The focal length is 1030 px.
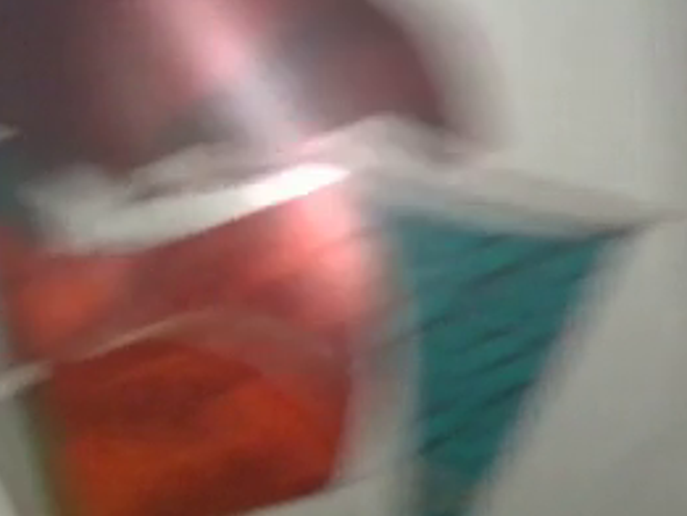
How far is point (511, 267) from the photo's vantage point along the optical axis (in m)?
0.12

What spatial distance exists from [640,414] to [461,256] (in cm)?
2.9

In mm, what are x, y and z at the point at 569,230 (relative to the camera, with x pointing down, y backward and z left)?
(-3, -113, -25)

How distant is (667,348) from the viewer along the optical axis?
11.5cm

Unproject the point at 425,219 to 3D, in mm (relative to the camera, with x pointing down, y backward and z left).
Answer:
(-4, -114, -9)

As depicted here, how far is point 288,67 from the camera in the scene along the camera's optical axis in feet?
0.37

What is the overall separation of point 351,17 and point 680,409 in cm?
5.9

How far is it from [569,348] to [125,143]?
2.15 inches

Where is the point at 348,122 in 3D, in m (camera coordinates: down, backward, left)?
(-0.015, -0.113, -0.001)

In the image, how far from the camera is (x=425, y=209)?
0.11 meters

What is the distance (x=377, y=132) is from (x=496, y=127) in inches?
0.51

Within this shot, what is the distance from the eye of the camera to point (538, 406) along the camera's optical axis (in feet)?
0.40

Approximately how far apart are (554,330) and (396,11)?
0.132ft

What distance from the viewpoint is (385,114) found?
11.3 centimetres

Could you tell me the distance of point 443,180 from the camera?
0.372ft

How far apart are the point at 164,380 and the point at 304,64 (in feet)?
0.12

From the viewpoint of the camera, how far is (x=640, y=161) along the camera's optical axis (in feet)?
0.36

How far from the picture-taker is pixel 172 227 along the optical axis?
117 mm
